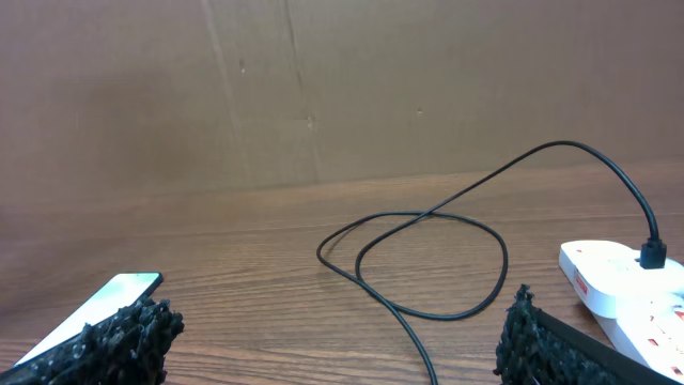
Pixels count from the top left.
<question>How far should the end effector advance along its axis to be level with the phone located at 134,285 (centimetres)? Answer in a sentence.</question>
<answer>The approach-axis offset between the TCP and the phone located at 134,285 is 27.7 cm.</answer>
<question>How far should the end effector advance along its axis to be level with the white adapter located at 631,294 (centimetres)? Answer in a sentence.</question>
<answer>The approach-axis offset between the TCP and the white adapter located at 631,294 is 13.0 cm.</answer>
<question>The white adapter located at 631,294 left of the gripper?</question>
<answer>no</answer>
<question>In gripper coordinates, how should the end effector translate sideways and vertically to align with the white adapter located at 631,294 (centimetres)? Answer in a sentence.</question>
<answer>In the gripper's frame, pointing the fingers straight at the white adapter located at 631,294 calls for a shift of 21.6 cm to the right and 10.5 cm down.</answer>
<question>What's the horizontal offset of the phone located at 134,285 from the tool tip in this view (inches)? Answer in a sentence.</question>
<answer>The sideways correction needed to align the end effector with the phone located at 134,285 is 10.4 in to the left.</answer>
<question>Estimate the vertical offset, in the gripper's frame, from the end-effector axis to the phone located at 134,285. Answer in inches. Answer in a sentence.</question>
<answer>The up/down move of the end effector in its own frame that lines it up with the phone located at 134,285 is 8.7 in down.</answer>
